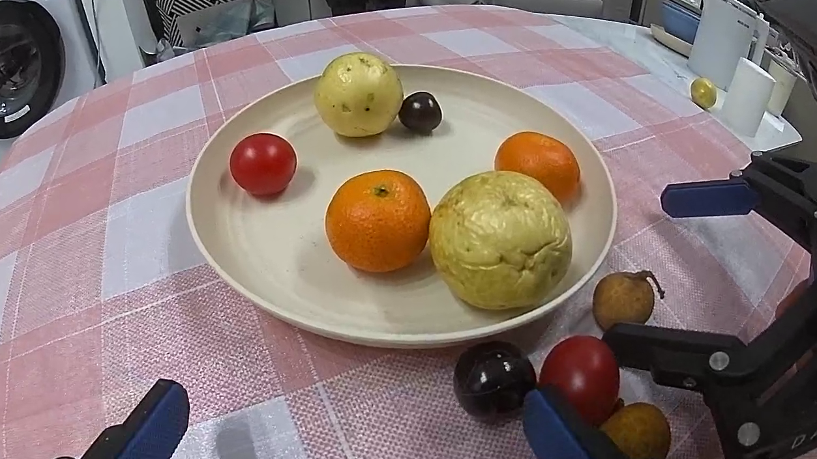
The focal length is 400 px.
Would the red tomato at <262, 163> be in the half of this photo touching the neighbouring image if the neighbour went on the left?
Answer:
yes
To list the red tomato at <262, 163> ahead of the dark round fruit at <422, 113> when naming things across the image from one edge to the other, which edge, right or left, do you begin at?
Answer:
left
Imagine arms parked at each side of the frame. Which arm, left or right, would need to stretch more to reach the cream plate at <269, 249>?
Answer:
right
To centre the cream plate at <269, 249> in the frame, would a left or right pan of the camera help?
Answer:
left
